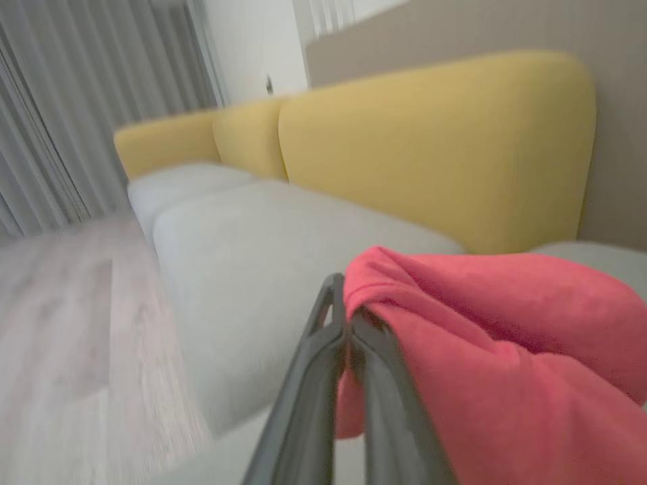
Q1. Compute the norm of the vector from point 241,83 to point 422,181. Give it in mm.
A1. approximately 2198 mm

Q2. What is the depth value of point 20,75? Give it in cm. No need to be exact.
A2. approximately 257 cm

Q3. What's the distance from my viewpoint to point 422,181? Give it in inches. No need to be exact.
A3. approximately 31 in

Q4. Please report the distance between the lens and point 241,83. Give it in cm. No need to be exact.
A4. approximately 254 cm

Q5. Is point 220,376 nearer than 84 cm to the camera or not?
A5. yes

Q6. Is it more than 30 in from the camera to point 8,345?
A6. yes

